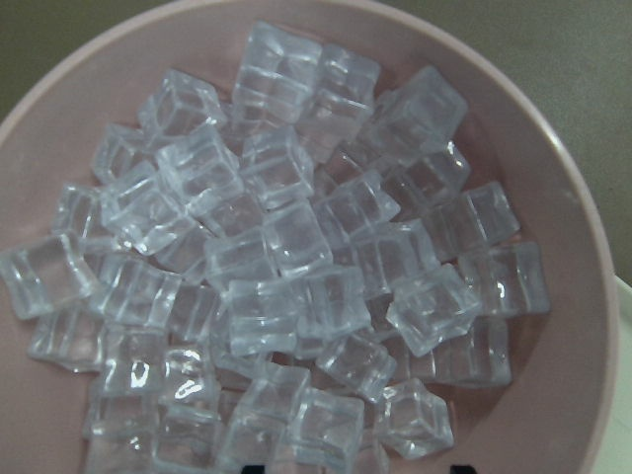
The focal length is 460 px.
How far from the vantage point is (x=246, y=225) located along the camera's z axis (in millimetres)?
175

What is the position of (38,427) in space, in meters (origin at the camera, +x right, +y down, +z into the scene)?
(-0.098, 0.067, 0.159)

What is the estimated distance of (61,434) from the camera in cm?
16.5

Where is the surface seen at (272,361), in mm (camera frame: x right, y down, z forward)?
(-18, 52, 186)

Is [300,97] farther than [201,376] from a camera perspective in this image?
No

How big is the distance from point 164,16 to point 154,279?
9.2cm

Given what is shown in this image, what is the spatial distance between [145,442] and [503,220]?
152 millimetres

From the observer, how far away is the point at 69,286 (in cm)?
16.0

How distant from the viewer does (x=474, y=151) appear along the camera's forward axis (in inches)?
6.35

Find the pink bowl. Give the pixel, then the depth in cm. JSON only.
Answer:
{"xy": [285, 268], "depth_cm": 16.9}

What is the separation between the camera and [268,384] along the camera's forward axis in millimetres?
180

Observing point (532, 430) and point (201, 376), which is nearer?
point (532, 430)

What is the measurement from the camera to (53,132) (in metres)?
0.151

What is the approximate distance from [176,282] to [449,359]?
0.358 feet

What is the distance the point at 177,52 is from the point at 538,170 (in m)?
0.124

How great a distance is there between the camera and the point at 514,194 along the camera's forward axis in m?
0.157

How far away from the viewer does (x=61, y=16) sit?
9.83 inches
